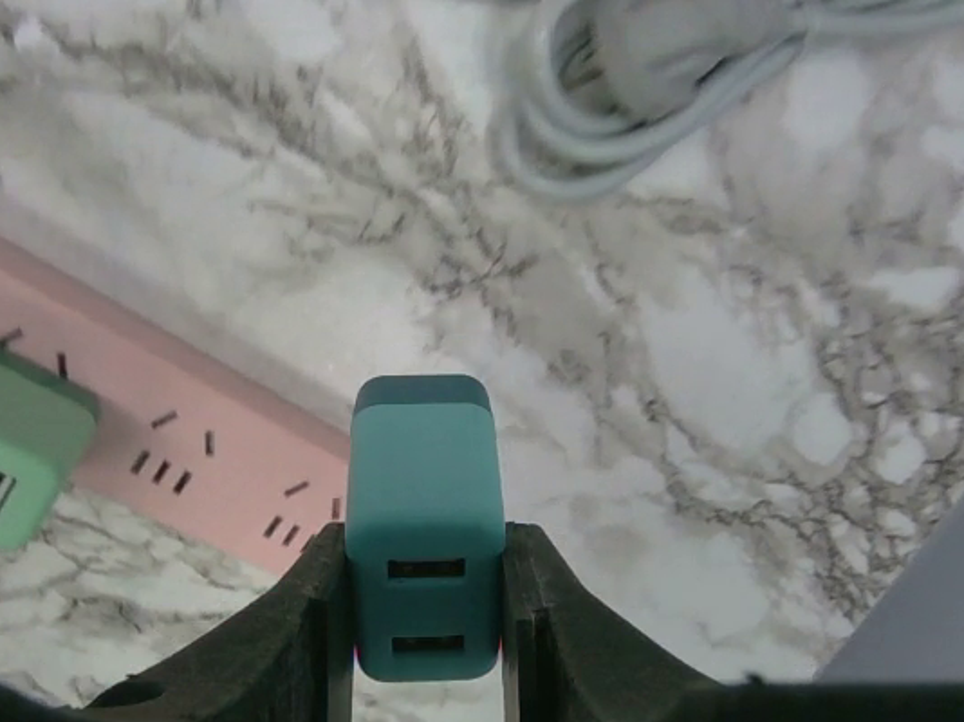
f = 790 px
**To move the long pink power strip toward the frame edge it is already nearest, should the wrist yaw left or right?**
right

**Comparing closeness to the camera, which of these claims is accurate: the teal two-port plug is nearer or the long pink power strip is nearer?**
the teal two-port plug is nearer

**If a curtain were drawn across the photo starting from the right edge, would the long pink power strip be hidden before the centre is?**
no

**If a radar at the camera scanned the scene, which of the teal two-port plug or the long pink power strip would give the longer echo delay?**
the long pink power strip

